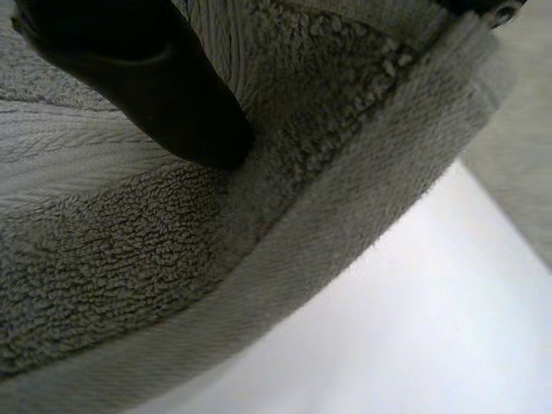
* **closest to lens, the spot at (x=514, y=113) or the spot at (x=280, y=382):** The spot at (x=280, y=382)
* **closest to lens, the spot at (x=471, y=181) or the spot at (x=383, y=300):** The spot at (x=383, y=300)
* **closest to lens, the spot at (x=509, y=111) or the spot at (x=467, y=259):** The spot at (x=467, y=259)
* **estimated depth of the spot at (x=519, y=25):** 45.6 centimetres
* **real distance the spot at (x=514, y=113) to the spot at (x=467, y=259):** 23.6 centimetres
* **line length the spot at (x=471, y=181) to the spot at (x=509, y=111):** 11.1 centimetres
